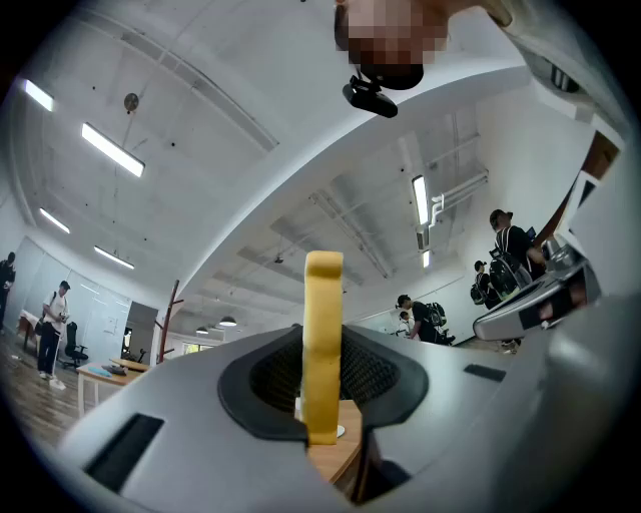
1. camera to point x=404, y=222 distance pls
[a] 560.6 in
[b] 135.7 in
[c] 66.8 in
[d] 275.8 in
b
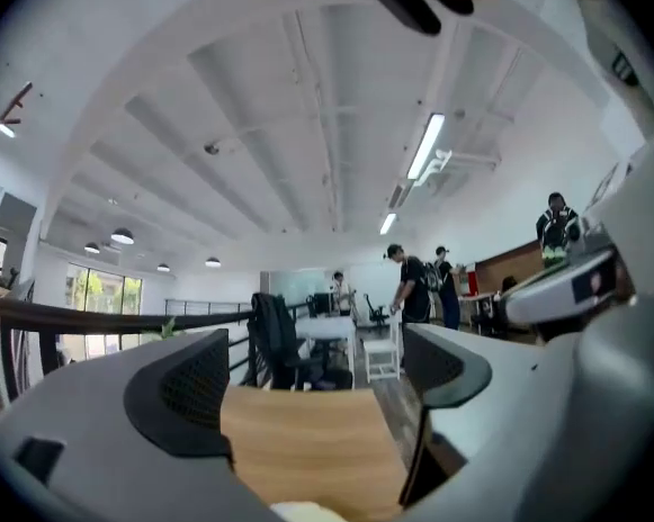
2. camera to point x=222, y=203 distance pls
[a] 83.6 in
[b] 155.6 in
b
